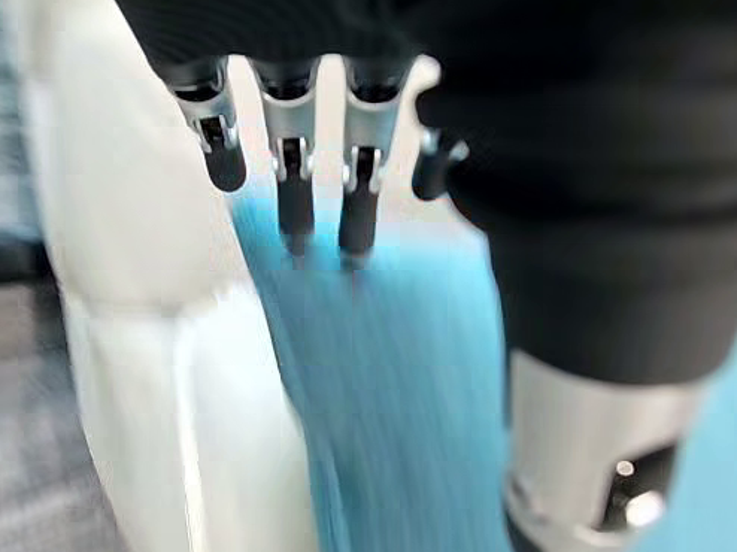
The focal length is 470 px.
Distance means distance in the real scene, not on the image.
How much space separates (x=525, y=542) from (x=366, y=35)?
0.269 ft

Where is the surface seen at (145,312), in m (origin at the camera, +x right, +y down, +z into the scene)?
(-0.137, 0.023, 0.285)

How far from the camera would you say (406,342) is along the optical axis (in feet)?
0.513

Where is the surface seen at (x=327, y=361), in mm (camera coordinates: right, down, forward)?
(-13, 28, 152)

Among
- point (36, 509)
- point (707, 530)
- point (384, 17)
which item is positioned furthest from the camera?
point (36, 509)

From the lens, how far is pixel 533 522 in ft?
0.226

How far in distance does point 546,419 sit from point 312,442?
100 mm

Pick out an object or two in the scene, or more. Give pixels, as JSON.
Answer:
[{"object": "blue cushion", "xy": [397, 396]}]

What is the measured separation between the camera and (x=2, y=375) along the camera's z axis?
1.716 ft

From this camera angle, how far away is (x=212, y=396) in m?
0.259

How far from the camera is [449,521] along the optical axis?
0.149 metres

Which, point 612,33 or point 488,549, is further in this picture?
point 488,549

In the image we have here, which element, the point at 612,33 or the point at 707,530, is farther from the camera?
the point at 707,530

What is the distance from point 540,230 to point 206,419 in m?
0.240

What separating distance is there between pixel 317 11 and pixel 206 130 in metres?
0.080

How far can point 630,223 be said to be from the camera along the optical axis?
48 mm

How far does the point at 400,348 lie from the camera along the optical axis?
0.511ft

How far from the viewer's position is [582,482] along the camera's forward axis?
61 mm
